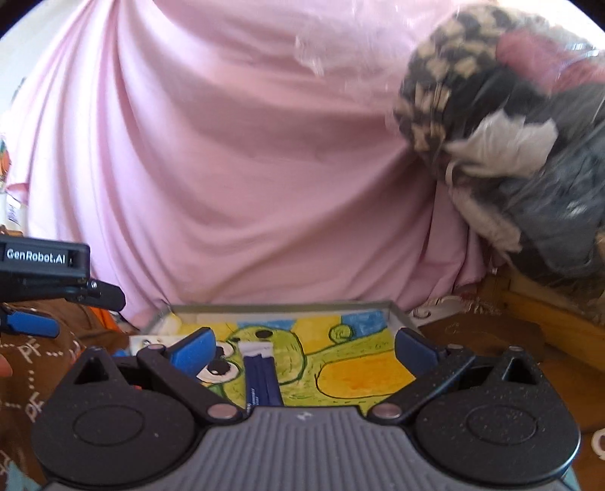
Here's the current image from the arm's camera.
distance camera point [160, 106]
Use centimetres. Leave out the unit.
37.5
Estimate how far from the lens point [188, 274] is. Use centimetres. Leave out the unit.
39.1
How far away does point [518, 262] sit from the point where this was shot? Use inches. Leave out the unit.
11.5
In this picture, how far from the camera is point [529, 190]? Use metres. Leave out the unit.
0.212
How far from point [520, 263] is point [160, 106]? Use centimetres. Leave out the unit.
59.7
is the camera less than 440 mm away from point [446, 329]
yes
